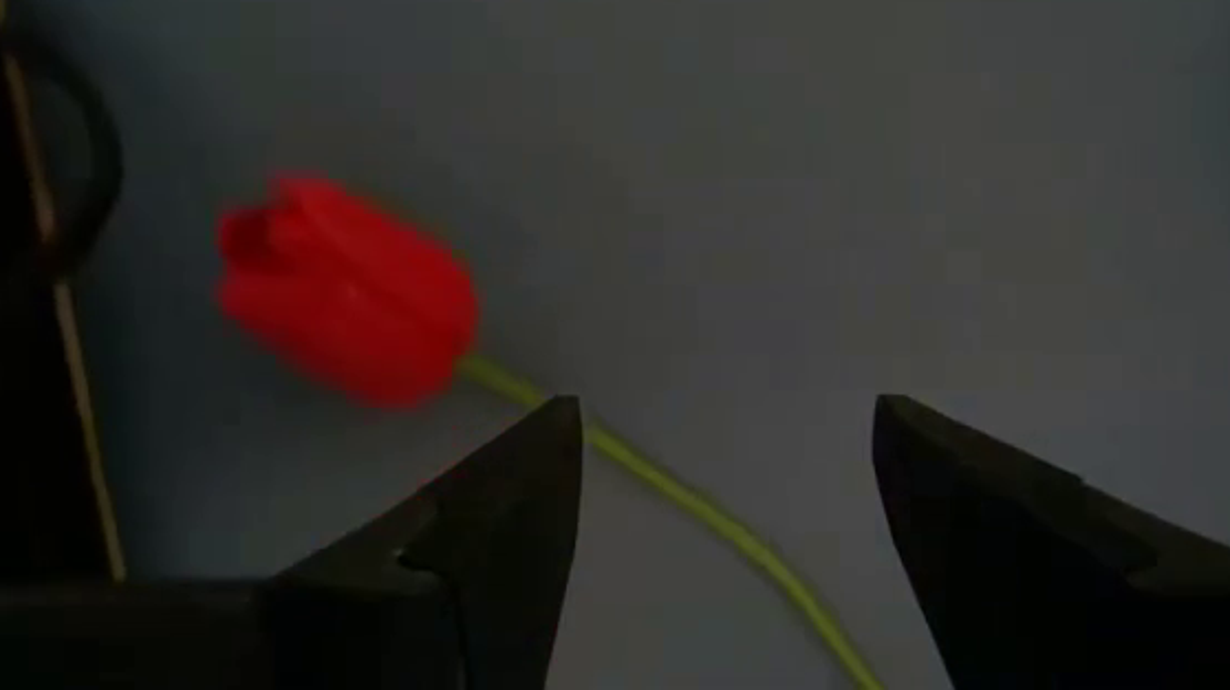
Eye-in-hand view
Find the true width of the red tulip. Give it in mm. About 31 mm.
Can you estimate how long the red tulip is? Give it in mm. About 46 mm.
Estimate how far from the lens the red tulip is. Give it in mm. About 119 mm.
